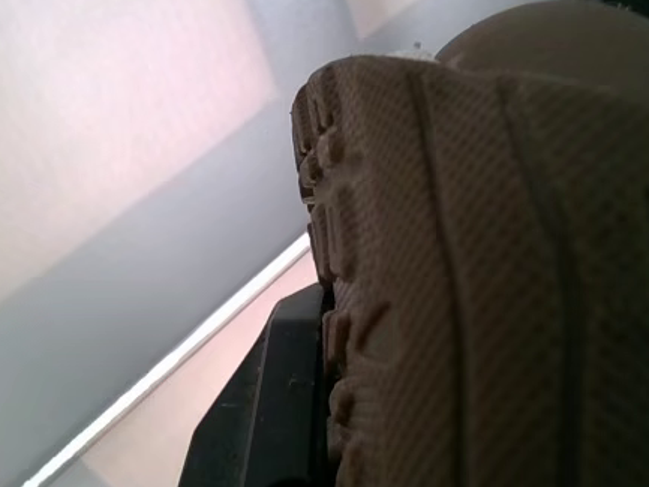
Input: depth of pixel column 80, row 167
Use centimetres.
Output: 79.3 centimetres
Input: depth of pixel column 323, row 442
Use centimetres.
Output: 6.6 centimetres
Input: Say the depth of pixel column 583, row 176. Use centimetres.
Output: 6.0 centimetres
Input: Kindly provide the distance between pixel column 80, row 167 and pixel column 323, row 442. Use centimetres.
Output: 80.6 centimetres
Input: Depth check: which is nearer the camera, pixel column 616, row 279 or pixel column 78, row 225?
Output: pixel column 616, row 279
